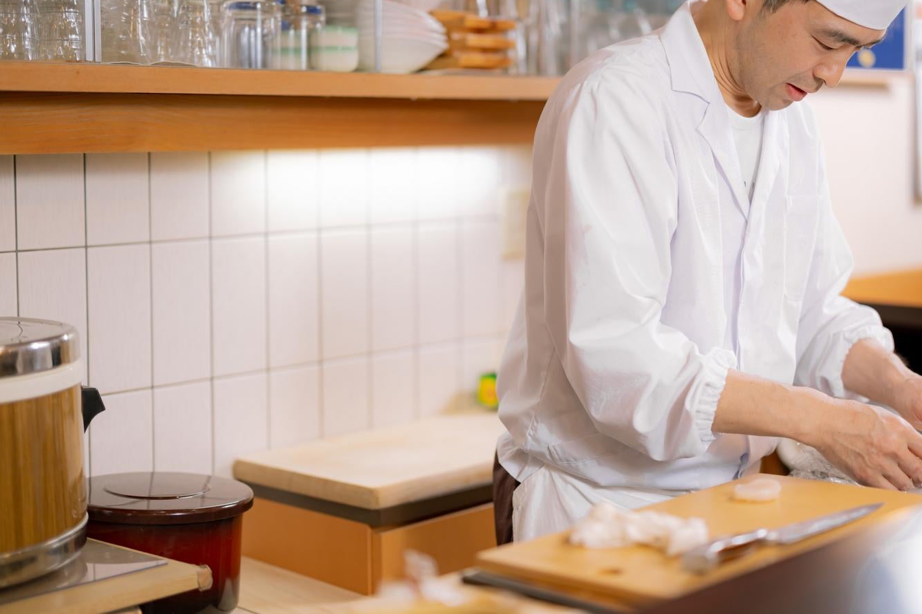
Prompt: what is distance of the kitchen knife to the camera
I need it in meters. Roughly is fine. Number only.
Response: 2.0

